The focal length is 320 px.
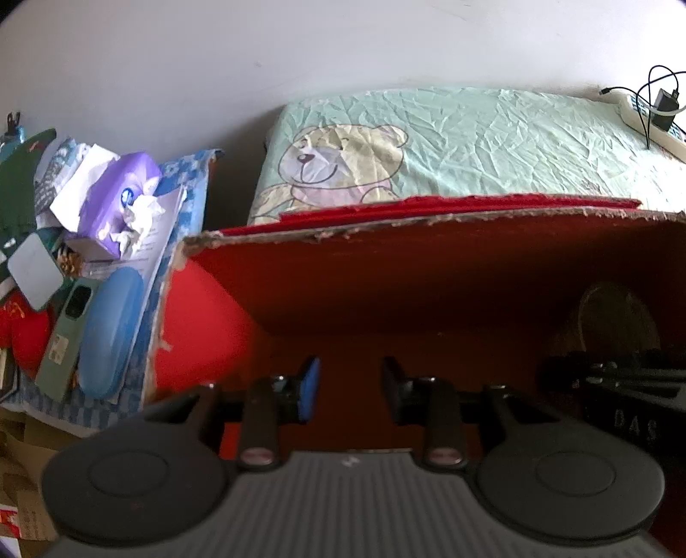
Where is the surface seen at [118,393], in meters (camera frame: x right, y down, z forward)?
(-0.228, 0.105, 0.235)

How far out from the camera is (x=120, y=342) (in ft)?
0.81

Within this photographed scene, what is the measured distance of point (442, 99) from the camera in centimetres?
38.0

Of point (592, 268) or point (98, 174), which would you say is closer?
point (592, 268)

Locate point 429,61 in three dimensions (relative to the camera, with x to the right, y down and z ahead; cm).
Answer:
(11.0, -32.2, 36.8)

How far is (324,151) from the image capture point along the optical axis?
0.34 metres

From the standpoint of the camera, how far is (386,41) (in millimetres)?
344

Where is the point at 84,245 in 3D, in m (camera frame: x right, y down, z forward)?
(-0.340, -0.050, 0.295)

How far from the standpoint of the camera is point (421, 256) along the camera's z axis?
0.14 metres

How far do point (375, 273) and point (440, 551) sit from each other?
0.413ft

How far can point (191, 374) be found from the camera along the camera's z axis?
0.13 metres

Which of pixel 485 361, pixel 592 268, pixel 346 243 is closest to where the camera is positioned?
pixel 346 243

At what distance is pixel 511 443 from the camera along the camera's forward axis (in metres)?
0.06

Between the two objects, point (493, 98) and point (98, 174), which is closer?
point (98, 174)

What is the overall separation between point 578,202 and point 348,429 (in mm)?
189

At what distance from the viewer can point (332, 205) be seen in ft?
0.99

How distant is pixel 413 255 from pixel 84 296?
38.3 centimetres

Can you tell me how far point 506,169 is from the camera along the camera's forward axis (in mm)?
300

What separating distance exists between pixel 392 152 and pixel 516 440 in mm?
323

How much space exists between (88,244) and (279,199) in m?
0.26

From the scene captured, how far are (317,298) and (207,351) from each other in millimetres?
65

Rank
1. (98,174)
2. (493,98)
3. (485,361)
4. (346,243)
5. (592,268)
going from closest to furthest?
(346,243) < (592,268) < (485,361) < (98,174) < (493,98)

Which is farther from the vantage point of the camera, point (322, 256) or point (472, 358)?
point (472, 358)
